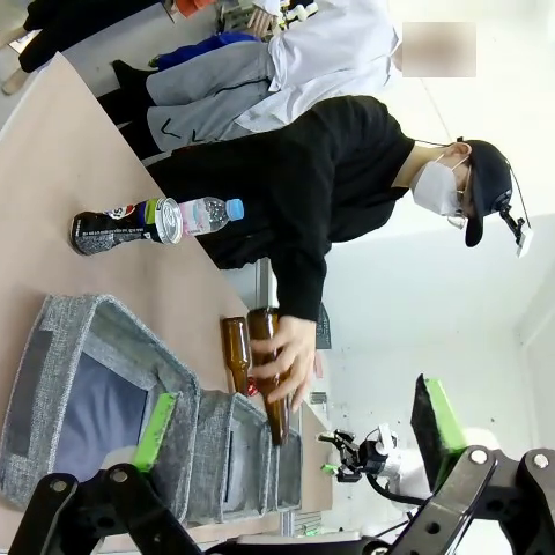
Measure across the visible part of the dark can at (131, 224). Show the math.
Real size: about 13.9 cm
Edges: (71, 233), (182, 218)
Size in the image = sqrt((182 - 71)^2 + (233 - 218)^2) = 112 px
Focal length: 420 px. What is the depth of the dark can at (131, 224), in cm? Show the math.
Depth = focal length * real size / size in the image = 420 * 13.9 / 112 = 52.1 cm
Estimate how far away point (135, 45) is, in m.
2.402
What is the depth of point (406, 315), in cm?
313.2
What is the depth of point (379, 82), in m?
1.185
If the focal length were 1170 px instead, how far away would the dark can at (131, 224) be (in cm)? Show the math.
Depth = focal length * real size / size in the image = 1170 * 13.9 / 112 = 145.2 cm
